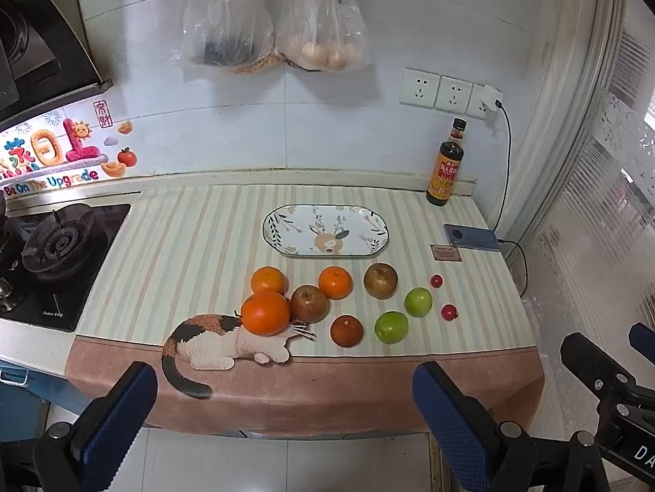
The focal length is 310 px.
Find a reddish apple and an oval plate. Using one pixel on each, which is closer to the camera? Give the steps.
Reddish apple: pixel (310, 303), depth ≈ 52.5 cm
Oval plate: pixel (277, 239), depth ≈ 67.1 cm
Comparison: 52.5 < 67.1
Closer: reddish apple
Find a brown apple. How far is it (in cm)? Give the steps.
Position in the image: (380, 280)
Opposite edges: (380, 263), (380, 299)
Apparent size = 299 - 263 = 36 px
Actual size ≈ 6.7 cm
Distance = focal length · actual size / apparent size = 310 · 6.7 / 36 = 57.7 cm
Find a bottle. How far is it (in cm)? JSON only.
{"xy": [446, 166], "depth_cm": 66.0}
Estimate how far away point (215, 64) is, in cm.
46.2
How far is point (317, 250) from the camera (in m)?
0.655
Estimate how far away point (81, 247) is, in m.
0.660
